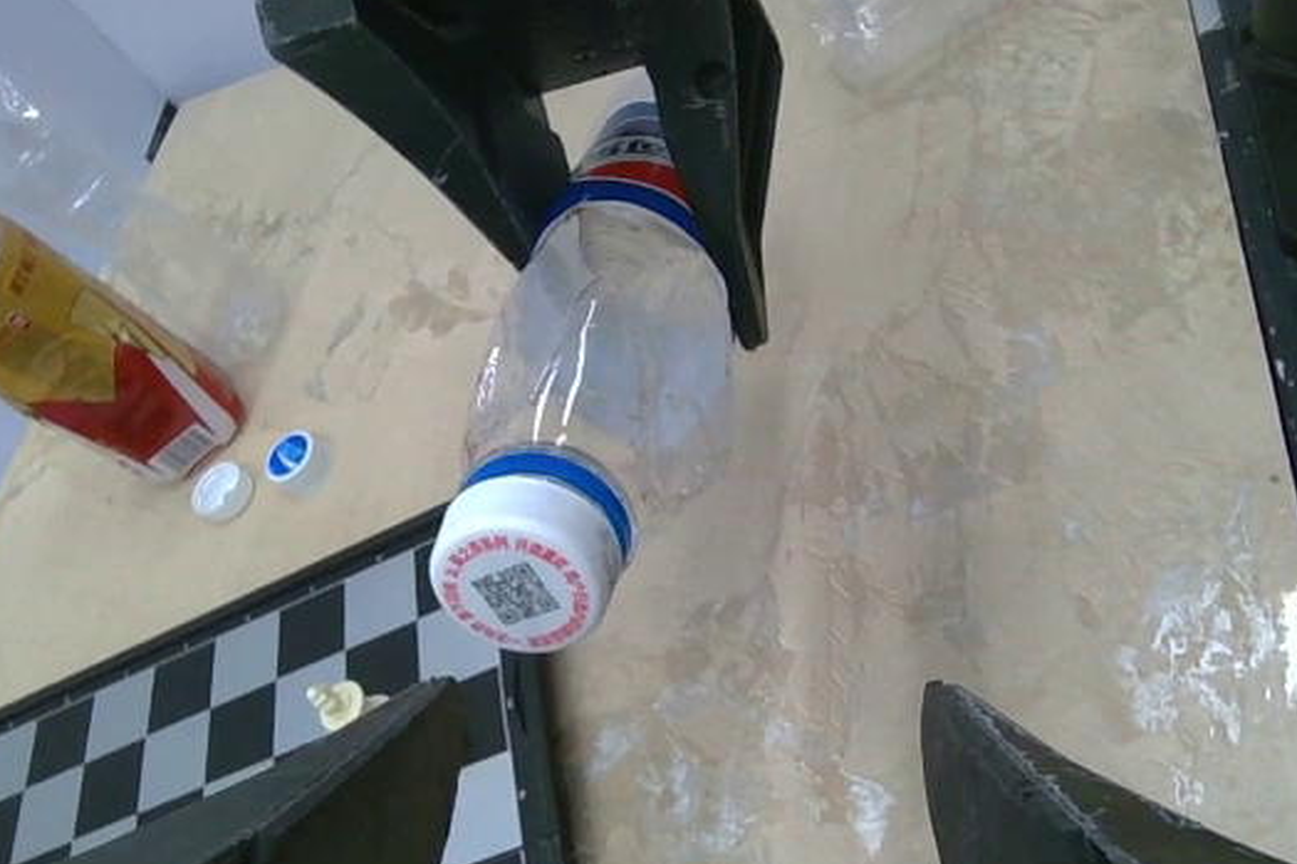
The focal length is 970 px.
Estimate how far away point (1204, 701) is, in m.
0.291
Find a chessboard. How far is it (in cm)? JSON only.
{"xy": [63, 773], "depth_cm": 42.8}
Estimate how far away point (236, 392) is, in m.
0.537
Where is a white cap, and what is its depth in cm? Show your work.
Pixel: (530, 563)
Edges: (442, 528), (609, 597)
Size in the image = √((609 - 442)² + (597 - 528)²) = 181 px
Real size ≈ 2.8 cm
Distance = focal length · real size / size in the image = 970 · 2.8 / 181 = 15.0 cm
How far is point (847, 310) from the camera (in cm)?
41.1
